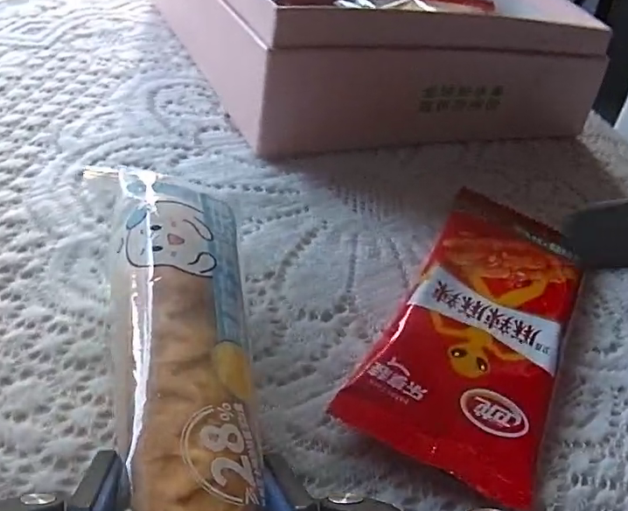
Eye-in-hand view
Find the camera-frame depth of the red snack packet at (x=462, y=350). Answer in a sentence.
The image puts the red snack packet at (x=462, y=350) at a depth of 7.9 inches.
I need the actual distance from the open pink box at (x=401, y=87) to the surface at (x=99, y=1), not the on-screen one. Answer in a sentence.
The segment joining the open pink box at (x=401, y=87) and the surface at (x=99, y=1) has a length of 9.0 inches.
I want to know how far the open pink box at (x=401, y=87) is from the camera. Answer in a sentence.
In this image, the depth of the open pink box at (x=401, y=87) is roughly 11.0 inches.
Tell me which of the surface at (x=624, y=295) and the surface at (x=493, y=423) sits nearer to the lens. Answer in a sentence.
When the surface at (x=624, y=295) and the surface at (x=493, y=423) are compared by distance to the camera, the closer is the surface at (x=493, y=423).
